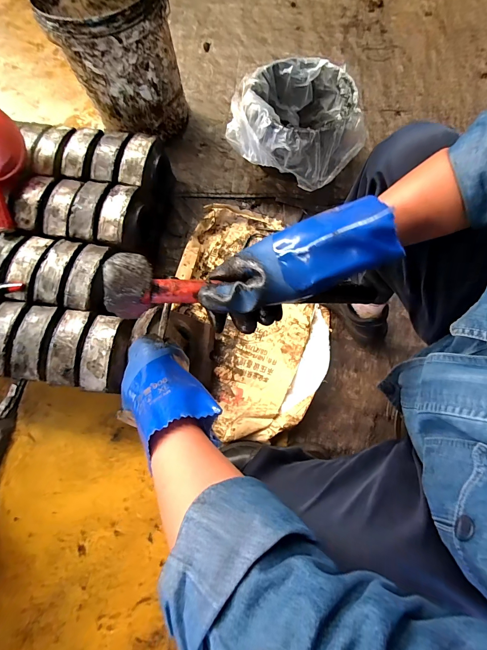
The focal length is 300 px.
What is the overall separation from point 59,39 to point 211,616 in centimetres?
100.2

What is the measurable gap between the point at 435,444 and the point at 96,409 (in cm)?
73.4

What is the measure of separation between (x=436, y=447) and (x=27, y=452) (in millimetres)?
847

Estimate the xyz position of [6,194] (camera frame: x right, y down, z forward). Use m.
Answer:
(-0.562, -0.314, 0.707)

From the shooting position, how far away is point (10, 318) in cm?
64.3

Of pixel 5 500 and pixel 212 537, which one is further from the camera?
pixel 5 500

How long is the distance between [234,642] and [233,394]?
55.6 cm

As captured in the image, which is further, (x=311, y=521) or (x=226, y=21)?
(x=226, y=21)

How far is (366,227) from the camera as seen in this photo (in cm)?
26.1

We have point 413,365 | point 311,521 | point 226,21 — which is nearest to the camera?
point 311,521

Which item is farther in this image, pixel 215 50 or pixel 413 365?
pixel 215 50

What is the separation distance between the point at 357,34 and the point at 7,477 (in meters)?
1.620

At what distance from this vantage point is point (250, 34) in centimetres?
98.2

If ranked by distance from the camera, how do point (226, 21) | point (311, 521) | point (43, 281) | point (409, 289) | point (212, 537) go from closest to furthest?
point (212, 537) < point (311, 521) < point (409, 289) < point (43, 281) < point (226, 21)

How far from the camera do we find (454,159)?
0.881 ft

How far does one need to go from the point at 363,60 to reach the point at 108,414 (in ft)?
4.300

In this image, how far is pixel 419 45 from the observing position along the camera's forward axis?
34.62 inches

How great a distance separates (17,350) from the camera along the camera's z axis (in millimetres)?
621

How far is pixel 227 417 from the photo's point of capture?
2.346ft

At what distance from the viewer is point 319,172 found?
773 mm

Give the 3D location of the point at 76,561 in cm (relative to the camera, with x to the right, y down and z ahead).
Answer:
(-35.9, 50.5, 70.1)

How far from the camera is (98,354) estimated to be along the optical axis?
2.013ft

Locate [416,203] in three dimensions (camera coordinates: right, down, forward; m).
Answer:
(0.172, -0.121, 0.284)
